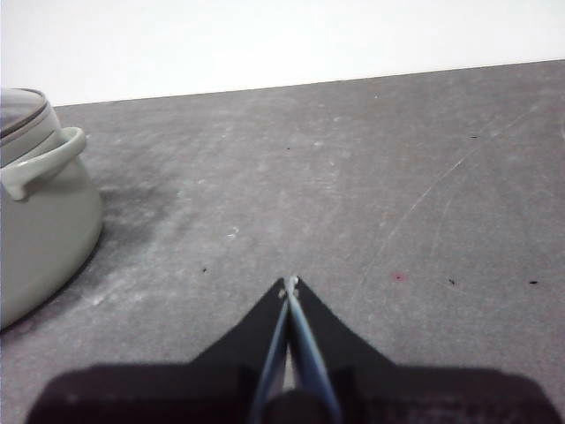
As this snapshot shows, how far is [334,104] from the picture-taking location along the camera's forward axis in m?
0.636

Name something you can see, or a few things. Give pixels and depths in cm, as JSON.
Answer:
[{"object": "pot", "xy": [40, 212], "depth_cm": 29.4}]

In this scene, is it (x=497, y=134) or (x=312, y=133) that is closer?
(x=497, y=134)

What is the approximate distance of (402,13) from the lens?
666 millimetres

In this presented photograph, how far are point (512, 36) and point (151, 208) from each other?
62.6cm

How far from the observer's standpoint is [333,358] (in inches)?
3.18

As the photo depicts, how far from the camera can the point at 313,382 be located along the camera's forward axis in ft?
0.284

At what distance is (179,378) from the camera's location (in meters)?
0.054

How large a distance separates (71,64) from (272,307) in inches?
35.87

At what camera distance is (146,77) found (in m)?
0.815

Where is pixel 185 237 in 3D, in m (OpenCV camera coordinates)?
(-0.100, 0.025, 0.383)

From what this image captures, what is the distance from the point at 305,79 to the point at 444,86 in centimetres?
25.5

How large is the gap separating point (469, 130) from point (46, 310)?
478 mm

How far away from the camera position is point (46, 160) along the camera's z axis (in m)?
0.271

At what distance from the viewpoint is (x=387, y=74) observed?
0.726m

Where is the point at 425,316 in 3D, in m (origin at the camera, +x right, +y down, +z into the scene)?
(0.089, 0.070, 0.264)

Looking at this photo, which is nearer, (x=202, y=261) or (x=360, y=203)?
(x=202, y=261)

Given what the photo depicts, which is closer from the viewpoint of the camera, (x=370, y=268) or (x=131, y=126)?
(x=370, y=268)
